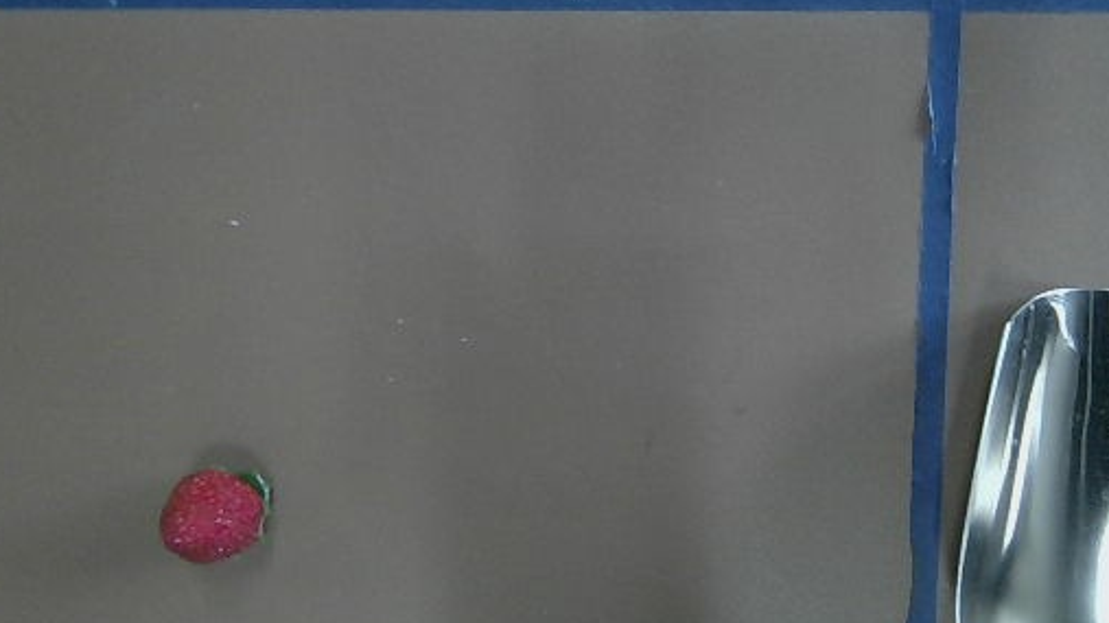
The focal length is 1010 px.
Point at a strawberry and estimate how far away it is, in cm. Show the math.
Location: (215, 514)
Edges: (208, 562), (220, 471)
Apparent size = √((220 - 208)² + (562 - 471)²) = 92 px
True size ≈ 3.0 cm
Distance = focal length × true size / apparent size = 1010 × 3.0 / 92 = 32.9 cm
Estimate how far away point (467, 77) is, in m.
0.346
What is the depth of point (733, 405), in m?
0.343
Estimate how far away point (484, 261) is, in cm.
34.8
